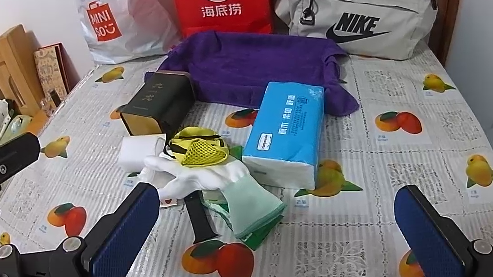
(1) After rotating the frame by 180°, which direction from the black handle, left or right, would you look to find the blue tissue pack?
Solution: Left.
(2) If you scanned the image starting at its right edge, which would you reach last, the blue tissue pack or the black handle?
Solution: The black handle.
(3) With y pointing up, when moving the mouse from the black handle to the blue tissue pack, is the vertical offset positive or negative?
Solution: Positive.
